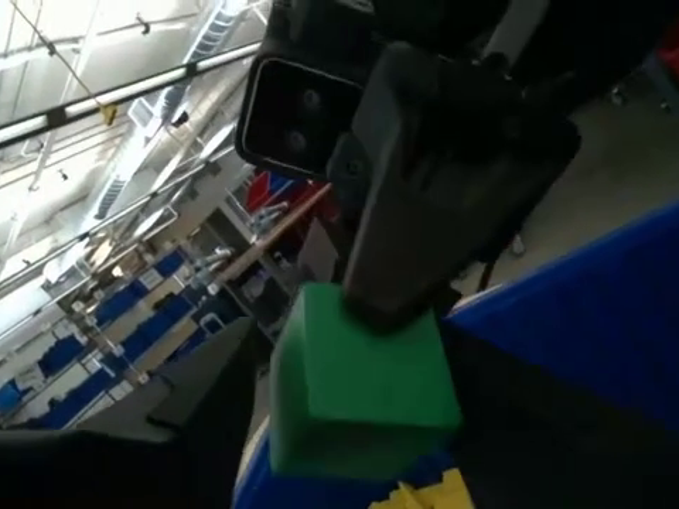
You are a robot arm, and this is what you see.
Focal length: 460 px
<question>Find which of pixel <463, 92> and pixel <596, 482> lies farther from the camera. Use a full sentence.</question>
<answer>Measured from the camera, the farther of pixel <463, 92> and pixel <596, 482> is pixel <463, 92>.</answer>
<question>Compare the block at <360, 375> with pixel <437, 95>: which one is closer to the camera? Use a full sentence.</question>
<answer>Of pixel <437, 95> and the block at <360, 375>, the one nearer the lens is the block at <360, 375>.</answer>
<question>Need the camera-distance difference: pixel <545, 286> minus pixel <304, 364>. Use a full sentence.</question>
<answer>From the viewpoint, pixel <545, 286> is farther than pixel <304, 364> by approximately 12.9 inches.</answer>
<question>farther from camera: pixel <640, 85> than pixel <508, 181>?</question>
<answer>Yep</answer>
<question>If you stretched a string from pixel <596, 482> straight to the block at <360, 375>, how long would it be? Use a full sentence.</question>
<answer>The Euclidean distance from pixel <596, 482> to the block at <360, 375> measures 1.7 inches.</answer>
